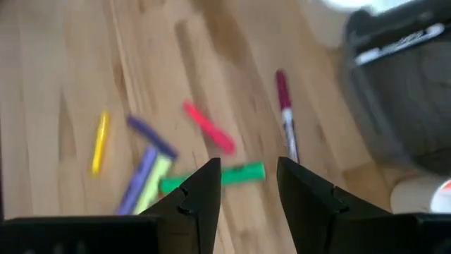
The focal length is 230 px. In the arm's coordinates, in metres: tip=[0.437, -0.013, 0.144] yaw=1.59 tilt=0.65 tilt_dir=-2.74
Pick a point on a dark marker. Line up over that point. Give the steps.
Dark marker: pixel (394, 46)
Spot straight below the gripper: (275, 175)
Offset right in the picture: about 0.130 m
Offset up in the picture: about 0.131 m
Picture right, in the arm's axes = (cos(yaw), sin(yaw)) = (cos(1.59), sin(1.59)) = (-0.019, 1.000)
Picture up, in the arm's axes = (-sin(yaw), cos(yaw)) = (-1.000, -0.019)
Move = offset right * picture right + offset up * picture up = 0.130 * (-0.019, 1.000) + 0.131 * (-1.000, -0.019) = (-0.133, 0.128) m
Goal = tip + move = (0.437, -0.013) + (-0.133, 0.128) = (0.304, 0.115) m
Distance to move = sqrt((-0.133)^2 + 0.128^2) = 0.185 m
Lined up before moving (within 0.02 m)? 0.185 >= 0.02, so no
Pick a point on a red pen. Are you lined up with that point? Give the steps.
Red pen: pixel (285, 116)
Spot straight below the gripper: (275, 175)
Offset right in the picture: about 0.013 m
Offset up in the picture: about 0.064 m
Picture right, in the arm's axes = (cos(yaw), sin(yaw)) = (cos(1.59), sin(1.59)) = (-0.019, 1.000)
Picture up, in the arm's axes = (-sin(yaw), cos(yaw)) = (-1.000, -0.019)
Move = offset right * picture right + offset up * picture up = 0.013 * (-0.019, 1.000) + 0.064 * (-1.000, -0.019) = (-0.064, 0.012) m
Goal = tip + move = (0.437, -0.013) + (-0.064, 0.012) = (0.373, -0.001) m
Distance to move = sqrt((-0.064)^2 + 0.012^2) = 0.065 m
Lined up (within 0.02 m)? 0.065 >= 0.02, so no
